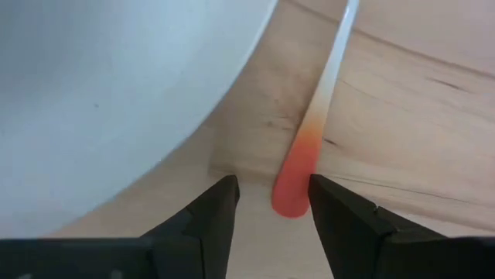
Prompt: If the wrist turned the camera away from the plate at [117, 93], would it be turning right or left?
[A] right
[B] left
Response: A

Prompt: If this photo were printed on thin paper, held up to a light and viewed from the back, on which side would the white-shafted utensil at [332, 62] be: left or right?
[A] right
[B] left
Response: B

